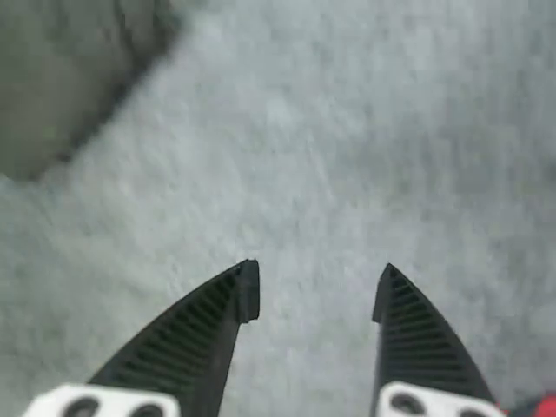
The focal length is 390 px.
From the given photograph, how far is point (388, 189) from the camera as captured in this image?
190 millimetres

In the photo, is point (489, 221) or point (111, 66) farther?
point (489, 221)

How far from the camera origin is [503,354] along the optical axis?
0.222 m

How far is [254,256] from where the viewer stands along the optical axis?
0.662ft

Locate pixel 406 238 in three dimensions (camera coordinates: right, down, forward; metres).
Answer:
(0.061, 0.015, 0.198)

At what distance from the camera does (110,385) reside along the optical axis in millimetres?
77

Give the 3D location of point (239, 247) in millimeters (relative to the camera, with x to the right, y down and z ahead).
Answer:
(-23, 20, 200)

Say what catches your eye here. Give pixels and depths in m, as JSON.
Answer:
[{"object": "grey felt table", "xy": [348, 131], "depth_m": 0.180}]

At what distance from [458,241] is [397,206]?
37 mm

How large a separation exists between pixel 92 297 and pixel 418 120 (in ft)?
0.618

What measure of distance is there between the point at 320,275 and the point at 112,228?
4.28 inches

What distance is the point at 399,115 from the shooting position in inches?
6.98

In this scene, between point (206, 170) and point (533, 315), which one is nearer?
point (206, 170)

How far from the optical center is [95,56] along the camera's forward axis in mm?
168

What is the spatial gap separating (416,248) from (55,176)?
0.593 ft

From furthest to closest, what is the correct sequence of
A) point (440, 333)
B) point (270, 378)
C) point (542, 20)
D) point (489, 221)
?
point (270, 378) > point (489, 221) > point (542, 20) > point (440, 333)

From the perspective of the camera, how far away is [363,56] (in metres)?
0.169

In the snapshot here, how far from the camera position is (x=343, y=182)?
0.188m
